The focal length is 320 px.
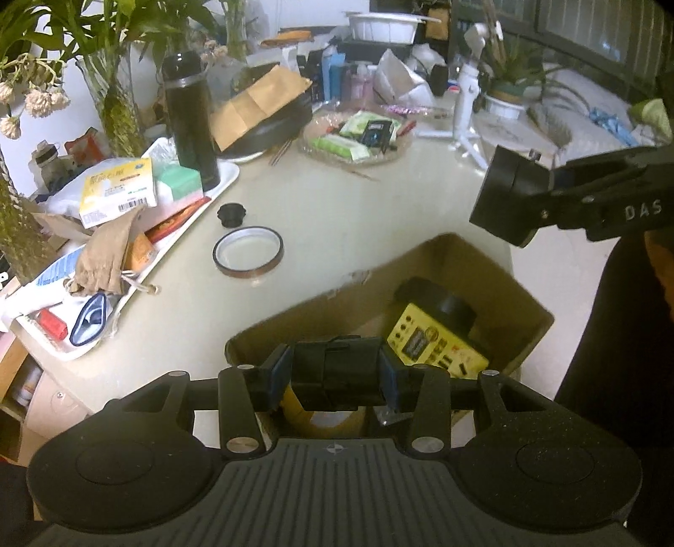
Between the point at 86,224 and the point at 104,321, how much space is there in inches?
5.82

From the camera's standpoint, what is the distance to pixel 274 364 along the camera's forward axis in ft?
0.394

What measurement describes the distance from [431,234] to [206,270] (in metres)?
0.297

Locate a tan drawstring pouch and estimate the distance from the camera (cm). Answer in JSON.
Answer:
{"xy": [110, 256], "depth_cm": 28.0}

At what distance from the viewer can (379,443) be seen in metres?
0.061

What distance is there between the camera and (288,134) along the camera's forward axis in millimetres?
563

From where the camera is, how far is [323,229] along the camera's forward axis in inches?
16.26

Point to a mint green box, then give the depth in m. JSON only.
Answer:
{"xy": [179, 180], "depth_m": 0.404}

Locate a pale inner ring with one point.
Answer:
(247, 251)

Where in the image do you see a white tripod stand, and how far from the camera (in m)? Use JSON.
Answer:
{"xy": [465, 100], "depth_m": 0.533}

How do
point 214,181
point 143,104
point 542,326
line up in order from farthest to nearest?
point 143,104, point 214,181, point 542,326

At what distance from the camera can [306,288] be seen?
345 millimetres

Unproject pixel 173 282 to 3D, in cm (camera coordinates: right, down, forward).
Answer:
(-19.8, 0.3, 35.1)

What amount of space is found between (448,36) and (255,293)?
1.420 m

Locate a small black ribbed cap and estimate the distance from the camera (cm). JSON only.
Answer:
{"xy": [231, 213], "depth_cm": 39.4}

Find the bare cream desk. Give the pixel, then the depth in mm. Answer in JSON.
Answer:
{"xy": [358, 202], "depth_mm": 458}

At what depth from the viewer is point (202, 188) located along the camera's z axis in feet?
1.551

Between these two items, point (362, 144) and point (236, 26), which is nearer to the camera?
point (362, 144)

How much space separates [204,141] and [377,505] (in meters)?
0.515

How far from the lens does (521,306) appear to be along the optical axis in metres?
0.236

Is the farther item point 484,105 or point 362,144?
point 484,105

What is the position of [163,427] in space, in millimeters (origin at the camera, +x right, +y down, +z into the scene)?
(-40, 35, 60)

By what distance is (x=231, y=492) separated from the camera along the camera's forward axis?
4.5 cm
